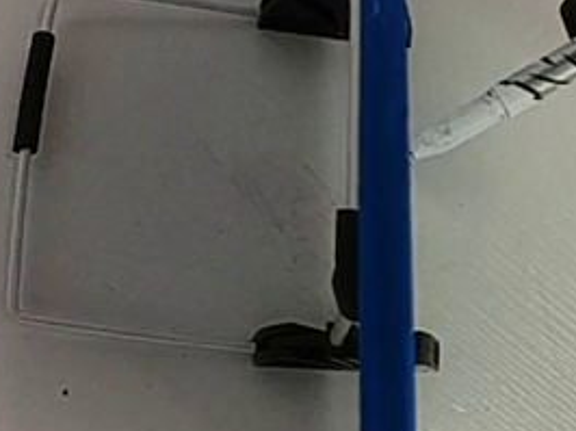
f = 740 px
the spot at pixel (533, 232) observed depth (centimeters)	33.2
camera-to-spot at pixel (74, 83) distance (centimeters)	31.8
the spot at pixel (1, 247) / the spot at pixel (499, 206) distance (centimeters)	22.1
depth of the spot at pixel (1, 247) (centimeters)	28.8
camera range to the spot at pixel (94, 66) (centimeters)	32.2
